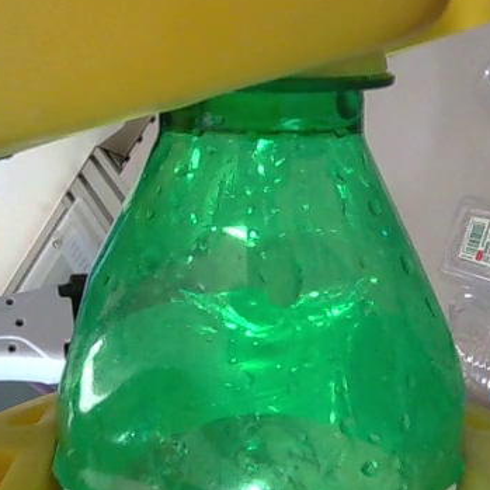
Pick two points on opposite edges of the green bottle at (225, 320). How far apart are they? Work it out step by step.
Actual span ≈ 4.8 cm
Edge pixels: (77, 320), (444, 320)
Span in pixels = 444 − 77 = 367 px
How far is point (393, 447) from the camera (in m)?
0.063
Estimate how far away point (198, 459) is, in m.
0.060
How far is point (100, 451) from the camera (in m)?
0.064
